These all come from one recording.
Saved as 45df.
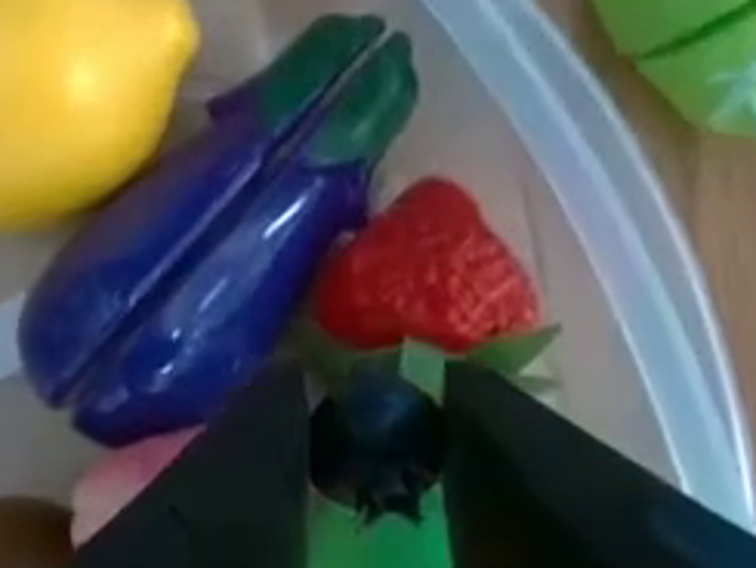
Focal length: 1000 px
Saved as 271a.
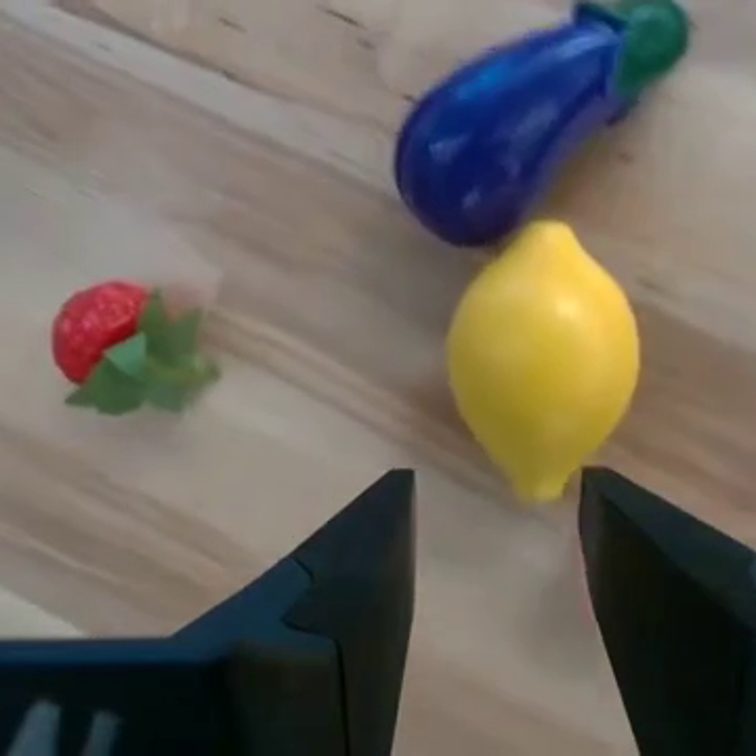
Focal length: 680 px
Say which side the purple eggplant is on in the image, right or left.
right

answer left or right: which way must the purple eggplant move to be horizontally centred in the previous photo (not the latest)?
right

